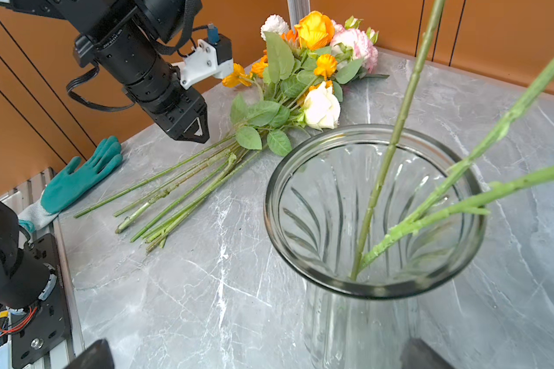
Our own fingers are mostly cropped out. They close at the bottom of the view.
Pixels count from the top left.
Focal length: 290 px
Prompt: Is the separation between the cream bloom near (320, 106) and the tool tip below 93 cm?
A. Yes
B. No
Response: A.

